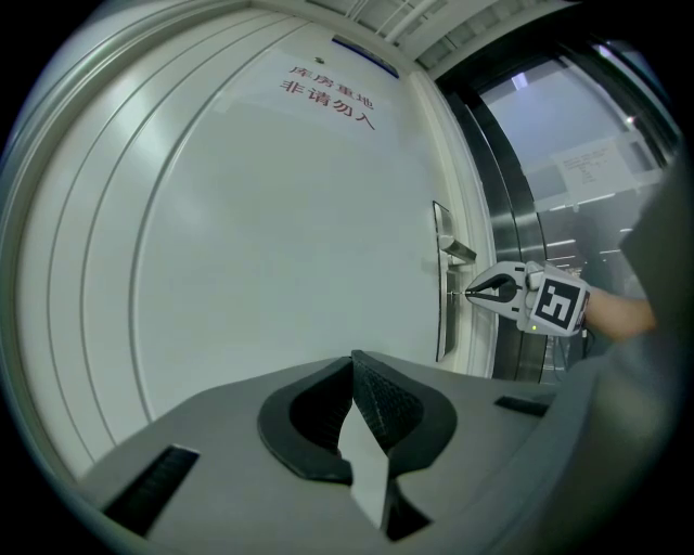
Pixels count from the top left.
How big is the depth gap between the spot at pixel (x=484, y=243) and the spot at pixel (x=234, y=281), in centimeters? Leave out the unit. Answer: 21.5
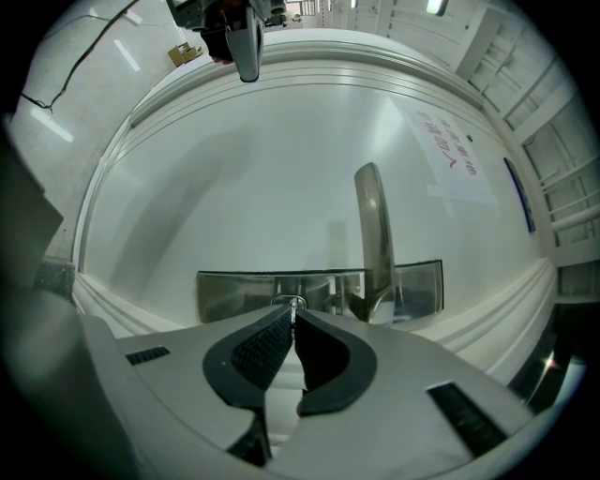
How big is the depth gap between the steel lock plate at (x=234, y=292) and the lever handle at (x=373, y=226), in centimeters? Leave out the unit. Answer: 5.6
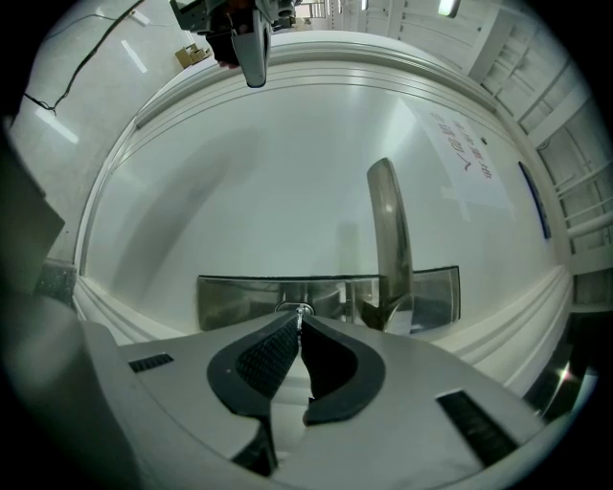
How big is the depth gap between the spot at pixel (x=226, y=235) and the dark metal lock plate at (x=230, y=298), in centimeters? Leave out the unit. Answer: 2.3
